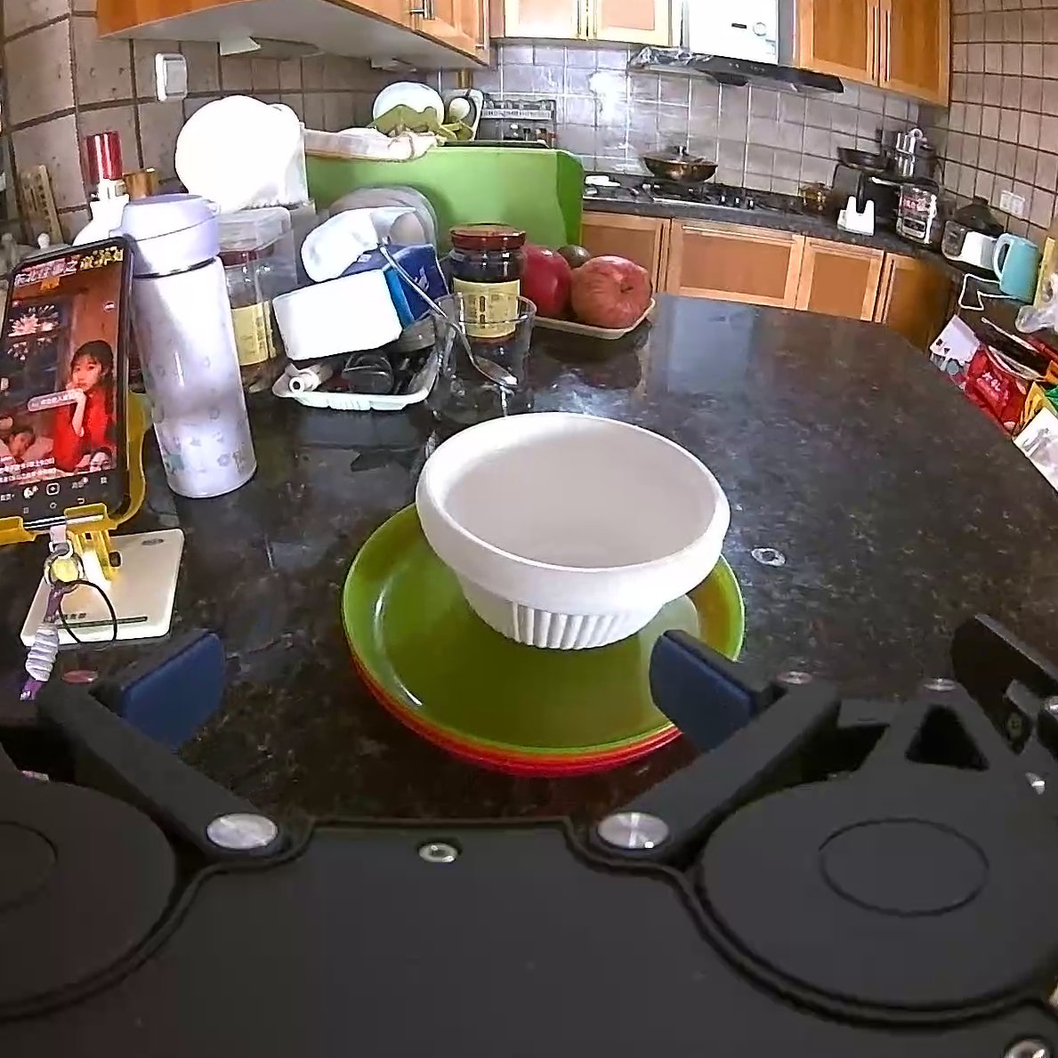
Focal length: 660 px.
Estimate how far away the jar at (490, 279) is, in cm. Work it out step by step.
Real span: about 5.9 cm
Endpoints: (448, 277), (519, 282)
Span in pixels = sqrt((519 - 448)^2 + (282 - 277)^2) = 71 px
Distance = focal length * real span / span in pixels = 660 * 5.9 / 71 = 54.8 cm
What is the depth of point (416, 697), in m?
0.269
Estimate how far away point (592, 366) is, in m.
0.594
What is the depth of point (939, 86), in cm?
195.2
